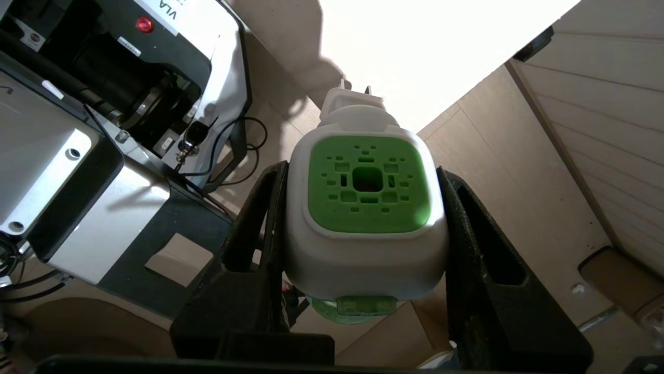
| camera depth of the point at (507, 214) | 124.2 centimetres |
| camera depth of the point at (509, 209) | 123.0 centimetres |
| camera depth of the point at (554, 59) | 70.6 centimetres |
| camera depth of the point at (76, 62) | 62.0 centimetres |
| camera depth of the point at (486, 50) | 21.7 centimetres |
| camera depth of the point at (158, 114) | 74.2 centimetres |
